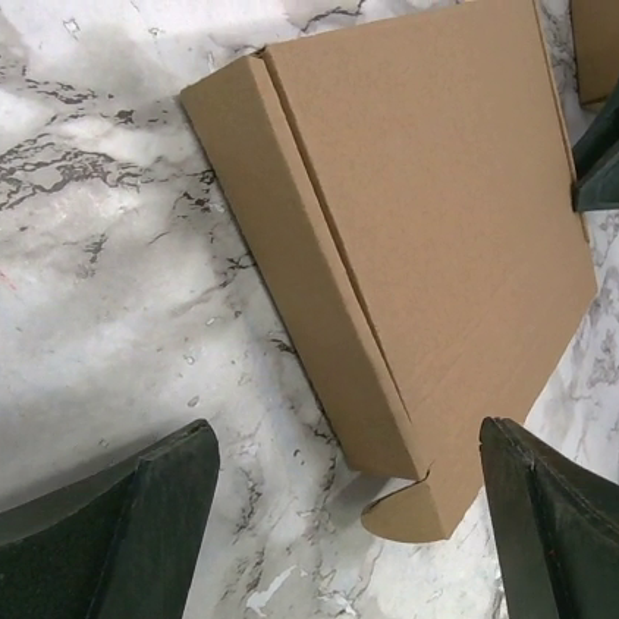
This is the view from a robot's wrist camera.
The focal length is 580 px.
After going 2 in forward, am I still short of the plain brown cardboard paper box located at [389, 154]?
yes
Does reaching the plain brown cardboard paper box located at [389, 154] mean moving the hand left or right? Use a full sentence.
To reach the plain brown cardboard paper box located at [389, 154], the hand has to go right.
